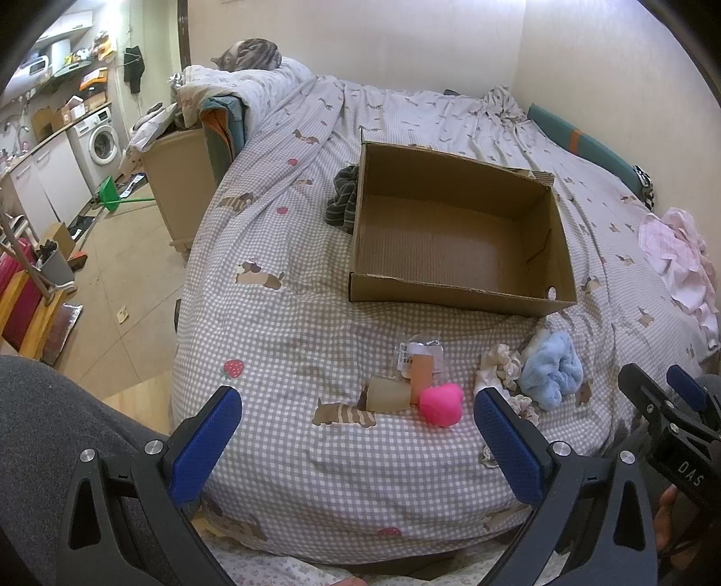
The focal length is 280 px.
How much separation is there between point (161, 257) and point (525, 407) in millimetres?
1415

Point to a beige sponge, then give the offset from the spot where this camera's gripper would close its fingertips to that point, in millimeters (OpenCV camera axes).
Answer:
[387, 395], offset (30, 52, 133)

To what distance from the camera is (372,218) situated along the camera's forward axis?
394 mm

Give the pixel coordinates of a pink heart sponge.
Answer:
[441,404]

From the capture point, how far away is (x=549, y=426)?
238 millimetres

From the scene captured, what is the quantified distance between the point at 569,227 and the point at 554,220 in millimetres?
287

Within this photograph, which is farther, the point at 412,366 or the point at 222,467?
the point at 412,366

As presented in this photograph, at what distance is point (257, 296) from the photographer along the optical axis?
1.078 feet

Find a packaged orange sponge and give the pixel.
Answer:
(421, 365)

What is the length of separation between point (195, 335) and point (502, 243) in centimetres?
45.6

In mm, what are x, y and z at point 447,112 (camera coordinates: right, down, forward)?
(445, -954, 1071)

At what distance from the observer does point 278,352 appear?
0.286 m

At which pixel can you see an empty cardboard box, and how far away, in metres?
(455, 275), 0.368 metres

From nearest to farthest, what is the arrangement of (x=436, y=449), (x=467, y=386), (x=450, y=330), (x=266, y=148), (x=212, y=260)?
1. (x=436, y=449)
2. (x=467, y=386)
3. (x=450, y=330)
4. (x=212, y=260)
5. (x=266, y=148)

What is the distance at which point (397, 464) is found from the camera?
21.3 cm

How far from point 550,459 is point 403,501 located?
19.1 cm

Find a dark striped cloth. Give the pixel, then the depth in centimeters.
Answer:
(342, 203), 41.9 centimeters

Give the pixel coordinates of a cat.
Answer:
(248, 57)

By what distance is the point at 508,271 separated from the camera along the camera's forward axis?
1.227 feet

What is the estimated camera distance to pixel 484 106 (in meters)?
1.190

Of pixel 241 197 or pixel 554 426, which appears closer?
pixel 554 426

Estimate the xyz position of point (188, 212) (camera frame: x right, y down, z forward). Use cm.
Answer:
(-60.5, -33.9, 82.2)

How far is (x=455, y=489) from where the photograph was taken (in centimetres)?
20.3
